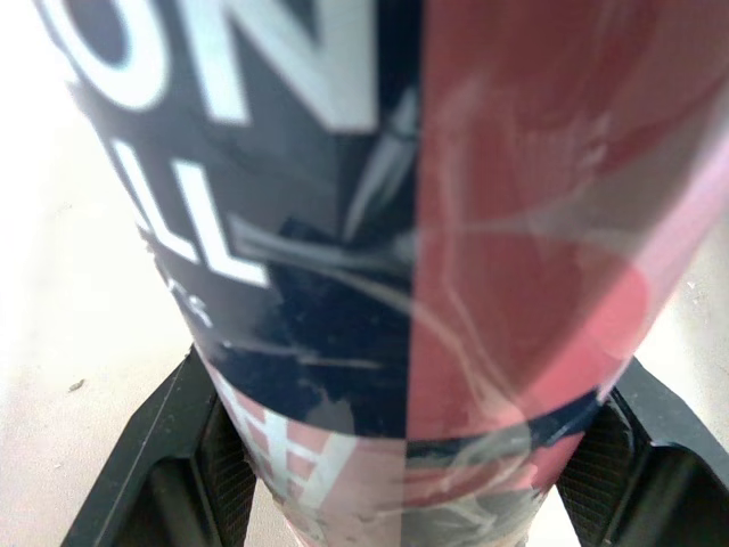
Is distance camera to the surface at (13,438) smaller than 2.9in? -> nope
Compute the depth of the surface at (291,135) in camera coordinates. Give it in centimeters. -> 3.4cm
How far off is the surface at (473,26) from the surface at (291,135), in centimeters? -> 1.5cm
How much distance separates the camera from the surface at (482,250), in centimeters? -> 3.9cm
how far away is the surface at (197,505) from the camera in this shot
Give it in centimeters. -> 6.2cm
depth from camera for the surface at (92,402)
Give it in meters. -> 0.122m
